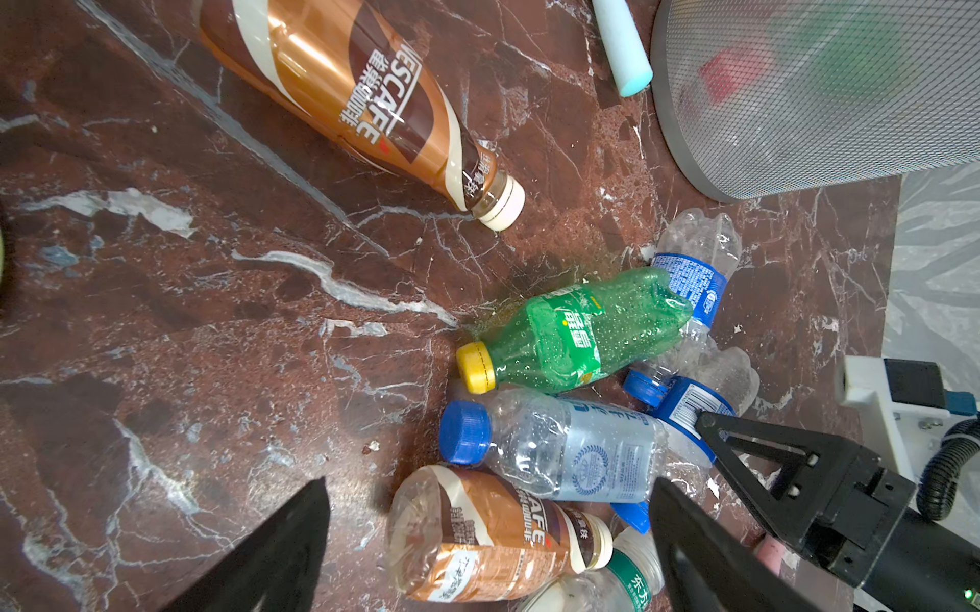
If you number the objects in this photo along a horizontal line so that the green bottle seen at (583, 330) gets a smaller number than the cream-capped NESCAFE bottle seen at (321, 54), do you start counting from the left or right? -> right
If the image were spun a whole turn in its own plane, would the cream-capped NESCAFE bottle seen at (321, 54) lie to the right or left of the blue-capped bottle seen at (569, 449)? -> left
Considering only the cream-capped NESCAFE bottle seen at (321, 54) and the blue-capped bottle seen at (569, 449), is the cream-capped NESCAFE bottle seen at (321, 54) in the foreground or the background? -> the foreground
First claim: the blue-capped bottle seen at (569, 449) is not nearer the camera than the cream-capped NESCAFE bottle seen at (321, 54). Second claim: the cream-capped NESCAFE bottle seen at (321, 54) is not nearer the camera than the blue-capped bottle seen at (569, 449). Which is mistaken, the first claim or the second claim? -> the second claim
